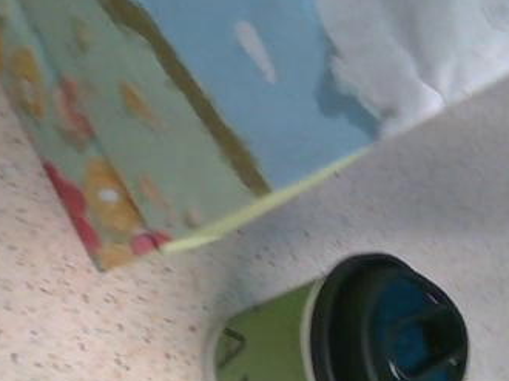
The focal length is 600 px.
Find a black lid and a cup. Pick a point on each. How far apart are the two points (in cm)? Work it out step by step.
Black lid: pixel (387, 332), depth ≈ 25.7 cm
Cup: pixel (357, 355), depth ≈ 24.7 cm
Offset in the image plane ≈ 1.7 cm
Depth offset = 25.7 - 24.7 = 1.0 cm
Total distance = √(offset in the image plane² + depth offset²) = √(1.7² + 1.0²) = 2.0 cm
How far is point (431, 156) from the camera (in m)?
0.542
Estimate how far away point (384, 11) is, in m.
0.151
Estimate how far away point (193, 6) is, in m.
0.195
